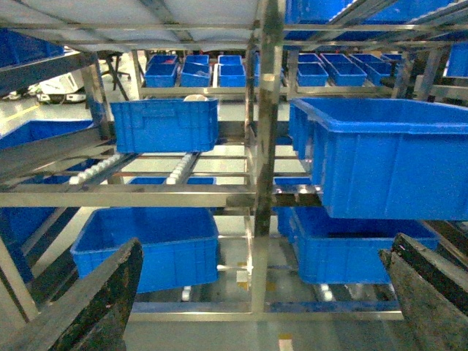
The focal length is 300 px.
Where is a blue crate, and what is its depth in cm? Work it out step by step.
Pixel: (166, 263)
Edges: (70, 250), (216, 250)
Size in the image = 216 - 70 = 146 px
Physical size ≈ 41.7 cm
Distance = focal length * physical size / size in the image = 300 * 41.7 / 146 = 85.7 cm
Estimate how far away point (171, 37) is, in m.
0.868
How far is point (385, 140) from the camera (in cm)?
46.0
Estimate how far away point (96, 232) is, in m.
1.024
